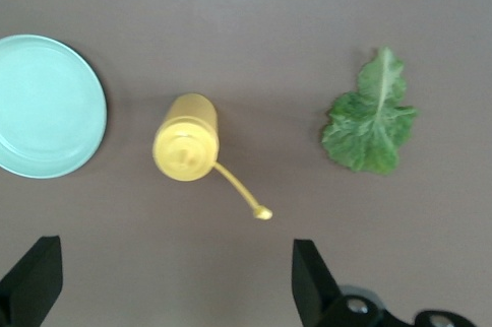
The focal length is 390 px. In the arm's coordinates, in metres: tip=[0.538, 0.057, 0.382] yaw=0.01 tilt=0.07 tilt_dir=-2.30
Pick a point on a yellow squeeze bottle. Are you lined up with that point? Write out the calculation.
Yellow squeeze bottle: at (185, 149)
Going straight down, the gripper lands at: (205, 125)
Error right in the picture: about -0.018 m
Error up in the picture: about -0.019 m
Picture right, in the arm's axes = (cos(yaw), sin(yaw)) = (cos(0.01), sin(0.01)) = (1.000, 0.010)
Picture up, in the arm's axes = (-sin(yaw), cos(yaw)) = (-0.010, 1.000)
Move = error right * picture right + error up * picture up = -0.018 * (1.000, 0.010) + (-0.019) * (-0.010, 1.000) = (-0.018, -0.019) m
New position = tip + move = (0.538, 0.057) + (-0.018, -0.019) = (0.520, 0.038) m
Distance to move = sqrt((-0.018)^2 + (-0.019)^2) = 0.026 m
Lined up (within 0.02 m)? 0.026 >= 0.02, so no
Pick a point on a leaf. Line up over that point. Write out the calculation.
Leaf: at (368, 129)
Going straight down, the gripper lands at: (205, 125)
Error right in the picture: about 0.213 m
Error up in the picture: about -0.035 m
Picture right, in the arm's axes = (cos(yaw), sin(yaw)) = (cos(0.01), sin(0.01)) = (1.000, 0.010)
Picture up, in the arm's axes = (-sin(yaw), cos(yaw)) = (-0.010, 1.000)
Move = error right * picture right + error up * picture up = 0.213 * (1.000, 0.010) + (-0.035) * (-0.010, 1.000) = (0.213, -0.033) m
New position = tip + move = (0.538, 0.057) + (0.213, -0.033) = (0.751, 0.024) m
Distance to move = sqrt(0.213^2 + (-0.033)^2) = 0.216 m
Lined up before moving (within 0.02 m)? 0.216 >= 0.02, so no
